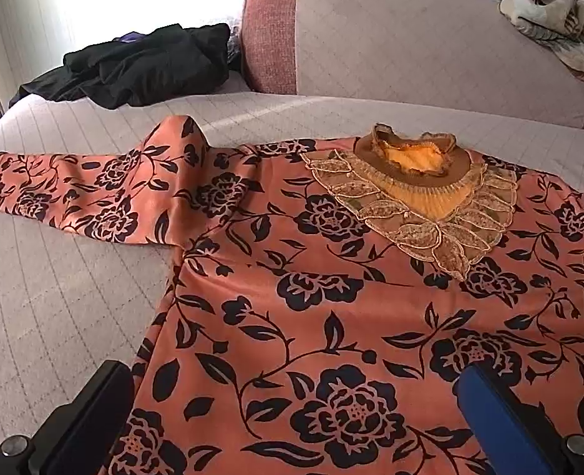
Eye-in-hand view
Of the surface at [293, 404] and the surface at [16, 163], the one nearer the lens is the surface at [293, 404].
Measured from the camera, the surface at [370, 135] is 48 cm away.
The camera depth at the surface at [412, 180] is 43 cm.
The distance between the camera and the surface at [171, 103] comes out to 57 cm.
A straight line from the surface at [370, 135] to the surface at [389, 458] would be 39 cm long.
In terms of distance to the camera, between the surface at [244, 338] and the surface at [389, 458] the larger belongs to the surface at [244, 338].
